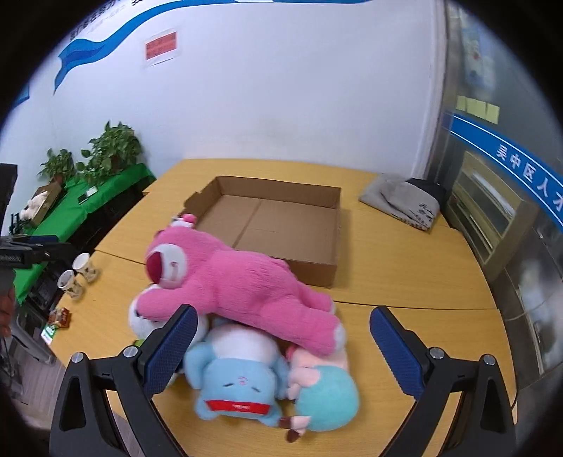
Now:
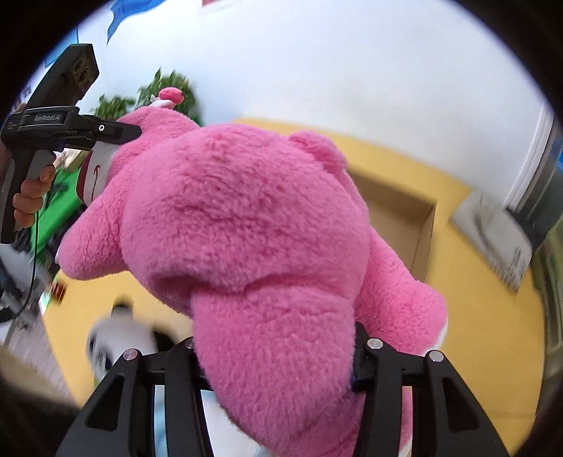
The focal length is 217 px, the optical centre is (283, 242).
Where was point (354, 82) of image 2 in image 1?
[272, 115]
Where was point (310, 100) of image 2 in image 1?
[238, 135]
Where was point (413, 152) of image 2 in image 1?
[325, 159]
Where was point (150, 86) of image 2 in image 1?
[101, 139]
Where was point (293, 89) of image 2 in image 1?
[224, 128]
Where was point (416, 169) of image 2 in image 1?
[329, 171]
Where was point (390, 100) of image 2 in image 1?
[301, 124]
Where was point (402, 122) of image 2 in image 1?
[312, 138]
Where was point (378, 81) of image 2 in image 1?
[290, 111]
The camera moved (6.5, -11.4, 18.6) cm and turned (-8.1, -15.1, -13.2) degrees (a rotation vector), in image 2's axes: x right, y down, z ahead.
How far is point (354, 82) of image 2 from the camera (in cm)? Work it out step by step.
Same point in image 1: (272, 115)
Lens distortion: too large to triangulate
Depth by eye ≈ 61.7 cm
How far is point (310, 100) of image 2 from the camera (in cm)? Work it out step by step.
Same point in image 1: (238, 135)
Lens distortion: too large to triangulate
Depth by eye ≈ 76.2 cm
